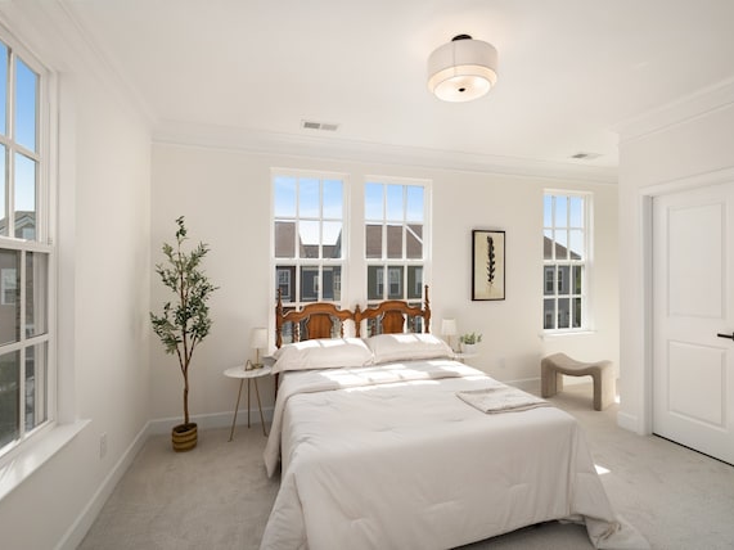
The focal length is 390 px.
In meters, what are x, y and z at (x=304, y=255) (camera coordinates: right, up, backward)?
(-0.67, 0.21, -4.19)

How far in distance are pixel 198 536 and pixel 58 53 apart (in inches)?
105

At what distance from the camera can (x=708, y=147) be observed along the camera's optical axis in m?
2.96

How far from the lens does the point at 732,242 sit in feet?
9.31

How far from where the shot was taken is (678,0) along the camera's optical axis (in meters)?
1.90

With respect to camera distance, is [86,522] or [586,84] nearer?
[86,522]

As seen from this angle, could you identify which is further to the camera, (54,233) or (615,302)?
(615,302)

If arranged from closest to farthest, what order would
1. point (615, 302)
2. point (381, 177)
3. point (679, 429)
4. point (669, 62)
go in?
point (669, 62)
point (679, 429)
point (381, 177)
point (615, 302)

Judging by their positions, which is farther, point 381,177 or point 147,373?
point 381,177

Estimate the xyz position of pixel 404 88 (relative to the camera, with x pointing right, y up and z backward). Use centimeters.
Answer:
(28, 140, -290)

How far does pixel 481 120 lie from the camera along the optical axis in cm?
347

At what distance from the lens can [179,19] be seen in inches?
85.4

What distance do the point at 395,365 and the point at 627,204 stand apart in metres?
2.68

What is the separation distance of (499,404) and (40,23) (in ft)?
10.3

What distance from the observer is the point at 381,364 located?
362 cm

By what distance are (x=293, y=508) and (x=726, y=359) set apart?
332 centimetres

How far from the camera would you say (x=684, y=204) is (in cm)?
321

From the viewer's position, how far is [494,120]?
136 inches

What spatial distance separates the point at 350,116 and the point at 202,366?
8.90ft

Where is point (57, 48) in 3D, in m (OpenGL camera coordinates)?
(-1.55, 1.14, -2.02)

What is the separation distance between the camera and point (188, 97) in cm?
311

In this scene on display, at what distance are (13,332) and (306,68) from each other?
2.19 m

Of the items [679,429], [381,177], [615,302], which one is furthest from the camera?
[615,302]
